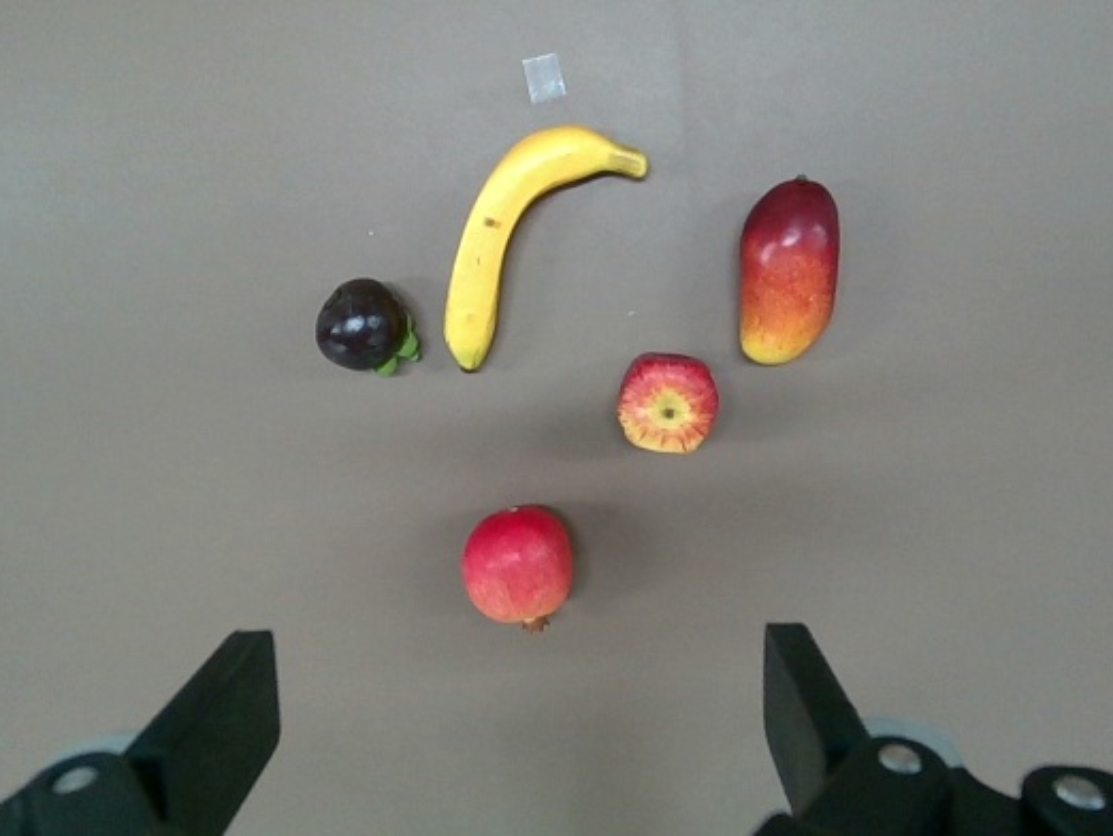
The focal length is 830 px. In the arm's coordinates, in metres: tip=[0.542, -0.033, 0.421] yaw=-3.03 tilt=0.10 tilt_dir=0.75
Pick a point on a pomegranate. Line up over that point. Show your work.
Pomegranate: at (521, 566)
Spot straight below the gripper: (613, 331)
Gap right in the image ≈ -0.060 m
Gap up in the image ≈ -0.146 m
Image right, in the arm's axes = (cos(yaw), sin(yaw)) = (cos(-3.03), sin(-3.03)) = (-0.994, -0.111)
Image up, in the arm's axes = (-sin(yaw), cos(yaw)) = (0.111, -0.994)
Move = gap right * image right + gap up * image up = -0.060 * (-0.994, -0.111) + (-0.146) * (0.111, -0.994) = (0.043, 0.152) m
Target = tip + move = (0.542, -0.033) + (0.043, 0.152) = (0.585, 0.119) m
Length of the move = sqrt(0.043^2 + 0.152^2) = 0.158 m
Lined up before the move (within 0.02 m)? 0.158 >= 0.02, so no
